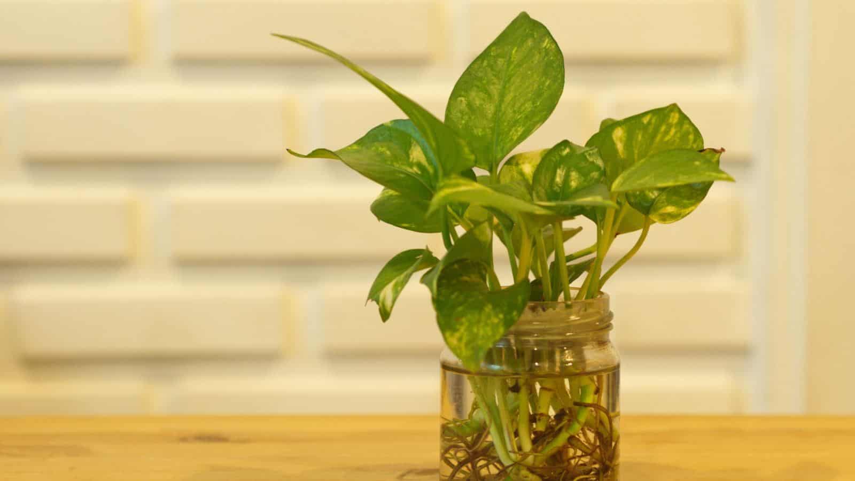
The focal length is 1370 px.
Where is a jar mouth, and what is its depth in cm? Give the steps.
Pixel: (564, 317)
Opposite edges: (511, 328), (611, 311)
Span in pixels = √((611 − 511)² + (328 − 311)²) = 101 px
True span ≈ 4.2 cm
Distance from the camera = focal length × true span ÷ span in pixels = 1370 × 4.2 ÷ 101 = 57.0 cm
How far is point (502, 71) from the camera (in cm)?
56.3
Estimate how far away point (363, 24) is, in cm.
110.2
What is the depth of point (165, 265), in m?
1.121
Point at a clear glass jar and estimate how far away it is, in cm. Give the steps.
Pixel: (537, 401)
Opposite edges: (443, 479), (611, 328)
Span in pixels = √((611 − 443)² + (479 − 328)²) = 226 px
True span ≈ 9.3 cm
Distance from the camera = focal length × true span ÷ span in pixels = 1370 × 9.3 ÷ 226 = 56.4 cm
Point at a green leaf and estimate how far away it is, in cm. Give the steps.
Pixel: (416, 112)
Opposite edges: (273, 33), (472, 165)
Span in pixels = √((472 − 273)² + (165 − 33)²) = 239 px
True span ≈ 9.1 cm
Distance from the camera = focal length × true span ÷ span in pixels = 1370 × 9.1 ÷ 239 = 52.2 cm
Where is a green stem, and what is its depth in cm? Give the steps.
Pixel: (601, 253)
Opposite edges: (591, 298), (611, 209)
Span in pixels = √((611 − 591)² + (298 − 209)²) = 91 px
True span ≈ 3.9 cm
Distance from the camera = focal length × true span ÷ span in pixels = 1370 × 3.9 ÷ 91 = 58.7 cm
